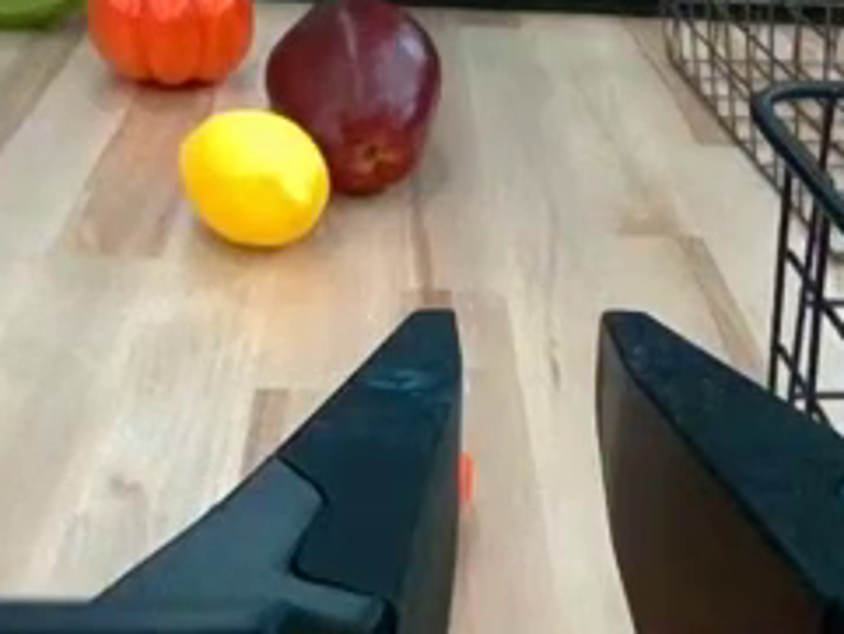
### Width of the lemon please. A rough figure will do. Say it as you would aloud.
Five centimetres.

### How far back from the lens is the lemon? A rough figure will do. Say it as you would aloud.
Forty-three centimetres.

